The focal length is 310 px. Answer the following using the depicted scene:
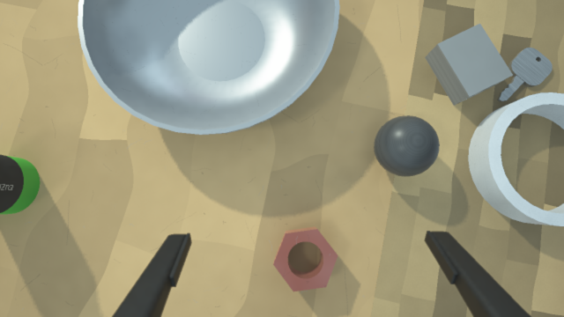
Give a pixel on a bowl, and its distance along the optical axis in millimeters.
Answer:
(206, 57), 249 millimeters

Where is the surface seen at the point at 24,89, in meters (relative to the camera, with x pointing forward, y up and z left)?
(0.253, 0.056, 0.209)

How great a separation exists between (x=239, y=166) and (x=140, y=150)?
7.9 cm

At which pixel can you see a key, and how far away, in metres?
[526, 71], 0.243 metres

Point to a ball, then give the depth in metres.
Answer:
[406, 145], 0.199 metres

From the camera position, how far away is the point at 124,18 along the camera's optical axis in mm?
237

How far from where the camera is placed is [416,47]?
0.251 m

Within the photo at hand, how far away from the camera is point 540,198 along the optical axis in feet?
0.765

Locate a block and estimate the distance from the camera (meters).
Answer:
(467, 64), 0.226 meters

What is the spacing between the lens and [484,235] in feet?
0.755

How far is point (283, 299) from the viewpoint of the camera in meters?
0.227

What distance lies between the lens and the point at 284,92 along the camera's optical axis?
0.227 metres

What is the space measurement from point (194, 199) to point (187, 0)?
0.163m

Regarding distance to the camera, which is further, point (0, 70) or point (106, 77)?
point (0, 70)

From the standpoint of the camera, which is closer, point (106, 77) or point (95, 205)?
point (106, 77)

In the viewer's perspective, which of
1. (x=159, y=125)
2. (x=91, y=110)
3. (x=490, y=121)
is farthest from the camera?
(x=91, y=110)

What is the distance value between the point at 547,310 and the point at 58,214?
36.7cm

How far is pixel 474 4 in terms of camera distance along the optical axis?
0.256 metres

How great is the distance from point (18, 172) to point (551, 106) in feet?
1.268

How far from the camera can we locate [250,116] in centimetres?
22.0

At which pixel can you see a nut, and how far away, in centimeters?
[309,276], 21.2 centimeters

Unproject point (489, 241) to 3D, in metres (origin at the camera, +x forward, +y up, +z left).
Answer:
(0.229, -0.061, -0.153)
